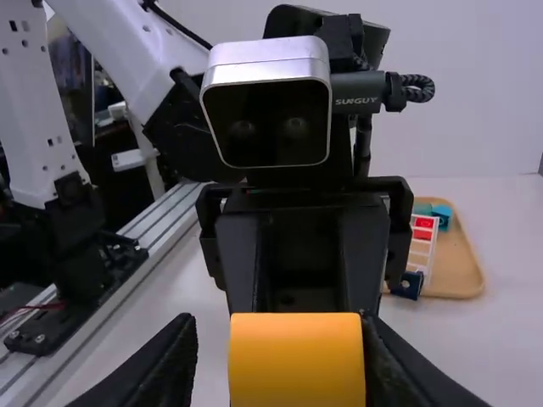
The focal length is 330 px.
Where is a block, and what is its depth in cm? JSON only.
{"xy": [297, 360], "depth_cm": 7.5}
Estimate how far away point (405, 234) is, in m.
0.16
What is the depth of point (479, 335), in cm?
35.8
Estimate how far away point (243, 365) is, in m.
0.08
